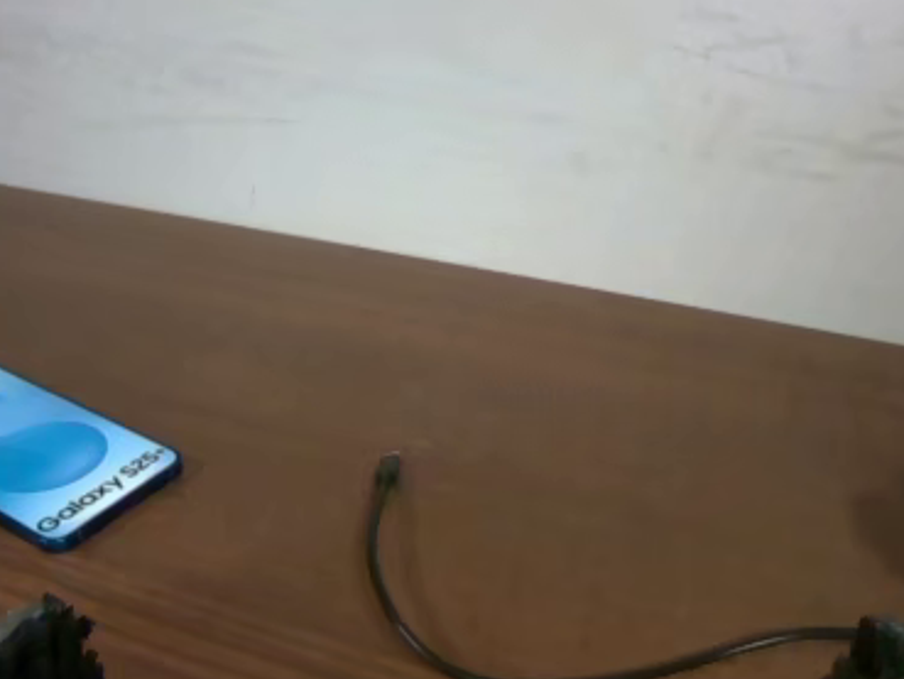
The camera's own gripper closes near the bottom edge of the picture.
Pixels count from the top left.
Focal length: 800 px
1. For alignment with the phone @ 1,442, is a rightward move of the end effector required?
no
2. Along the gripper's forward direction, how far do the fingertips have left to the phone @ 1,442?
The phone @ 1,442 is 263 millimeters ahead.
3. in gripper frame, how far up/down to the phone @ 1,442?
Go 130 millimeters down.
